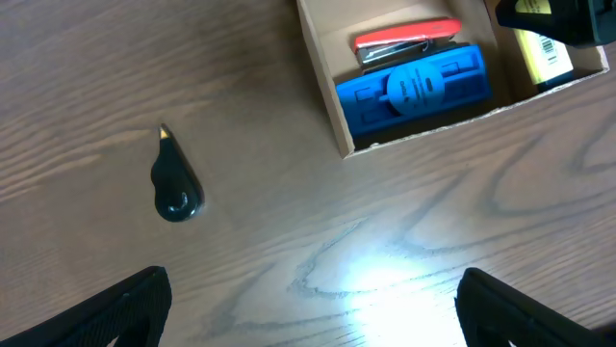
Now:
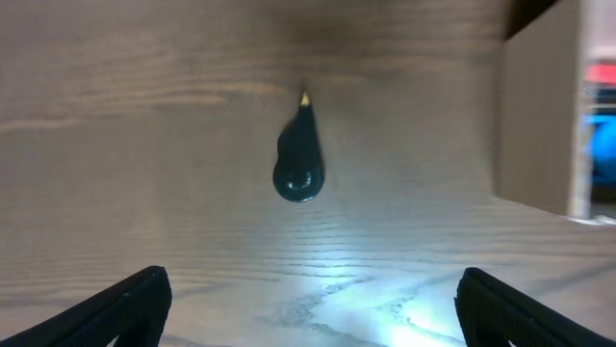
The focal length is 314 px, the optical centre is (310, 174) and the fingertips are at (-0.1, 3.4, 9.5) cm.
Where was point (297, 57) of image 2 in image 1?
[148, 101]
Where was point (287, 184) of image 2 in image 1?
[169, 208]
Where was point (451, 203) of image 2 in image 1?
[313, 177]
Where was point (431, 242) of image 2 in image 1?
[309, 216]
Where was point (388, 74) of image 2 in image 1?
[226, 90]
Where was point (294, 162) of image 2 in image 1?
[169, 188]
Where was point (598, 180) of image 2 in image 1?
[400, 119]
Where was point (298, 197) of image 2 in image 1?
[182, 216]
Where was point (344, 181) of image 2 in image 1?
[220, 190]
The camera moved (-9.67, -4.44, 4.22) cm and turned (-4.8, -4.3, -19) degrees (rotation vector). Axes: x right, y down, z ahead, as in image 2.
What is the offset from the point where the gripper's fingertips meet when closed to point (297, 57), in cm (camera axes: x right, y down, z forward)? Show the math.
Same point in image 1: (148, 101)
Lens distortion: small
Without the rotation = (148, 101) rotated by (4.8, 4.3, 19) degrees = (208, 31)
Disparity in x = 208 - 297 = -89 px
Pixels from centre = 208 - 310 = -102 px
Depth = (focal length × move right - pixels from centre × move ahead) / disparity = (314 × (-9.67) - (-102) × 4.22) / (-89) = (-3036.38 - (-430.44)) / (-89) = -2605.94 / (-89) = 29.3 cm
Right of the camera = (x - centre x) × depth / focal length = (297 - 310) × 29.3 / 314 = -1.2 cm
Down from the camera = (y - centre y) × depth / focal length = (57 - 174) × 29.3 / 314 = -10.9 cm
Offset = (right, down, depth) - fingertips = (-1.2, -10.9, 29.3) - (-0.1, 3.4, 9.5) = (-1.1, -14.3, 19.8) cm
Between the fingers? no
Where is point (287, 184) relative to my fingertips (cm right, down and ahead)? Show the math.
Same point in image 1: (169, 208)
Lens distortion: small
Without the rotation = (169, 208) rotated by (4.8, 4.3, 19) degrees = (197, 139)
Disparity in x = 197 - 287 = -90 px
Pixels from centre = 197 - 310 = -113 px
Depth = (focal length × move right - pixels from centre × move ahead) / disparity = (314 × (-9.67) - (-113) × 4.22) / (-90) = (-3036.38 - (-476.86)) / (-90) = -2559.52 / (-90) = 28.4 cm
Right of the camera = (x - centre x) × depth / focal length = (287 - 310) × 28.4 / 314 = -2.1 cm
Down from the camera = (y - centre y) × depth / focal length = (184 - 174) × 28.4 / 314 = 0.9 cm
Offset = (right, down, depth) - fingertips = (-2.1, 0.9, 28.4) - (-0.1, 3.4, 9.5) = (-2.0, -2.5, 18.9) cm
Between the fingers? no
